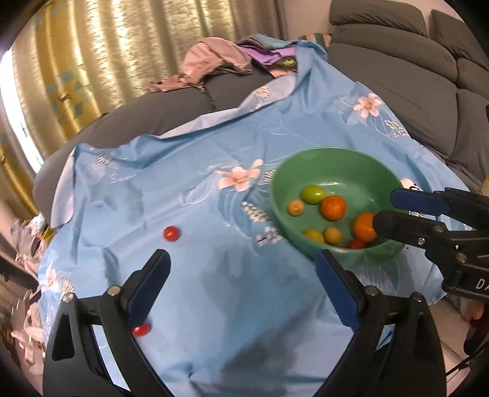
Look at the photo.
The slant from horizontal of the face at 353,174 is 73 deg.
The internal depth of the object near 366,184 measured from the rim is 7.4 centimeters.
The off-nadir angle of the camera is 45 deg.
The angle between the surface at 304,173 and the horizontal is 69 deg.
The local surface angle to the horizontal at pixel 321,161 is 69 deg.
